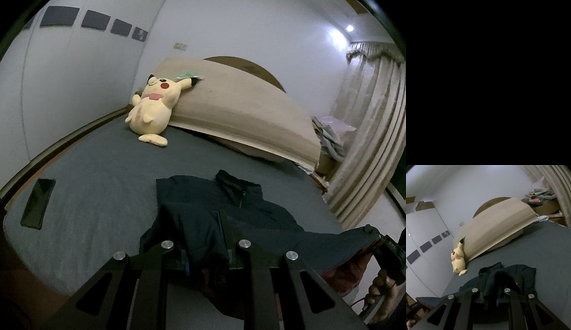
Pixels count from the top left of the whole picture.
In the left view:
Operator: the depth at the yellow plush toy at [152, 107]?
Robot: Its depth is about 0.572 meters.
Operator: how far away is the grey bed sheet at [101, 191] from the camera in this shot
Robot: Depth: 0.340 meters.
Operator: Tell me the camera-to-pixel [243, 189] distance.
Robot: Approximately 0.476 meters.
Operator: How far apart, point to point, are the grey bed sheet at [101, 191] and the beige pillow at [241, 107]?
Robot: approx 0.728 meters
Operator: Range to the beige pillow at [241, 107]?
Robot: Somewhere near 0.743 meters.
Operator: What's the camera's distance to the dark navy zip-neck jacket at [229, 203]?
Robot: Close to 0.441 meters.
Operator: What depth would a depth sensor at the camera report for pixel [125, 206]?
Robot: It's roughly 0.335 meters from the lens.
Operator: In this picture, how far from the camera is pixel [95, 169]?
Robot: Its depth is about 0.386 meters.
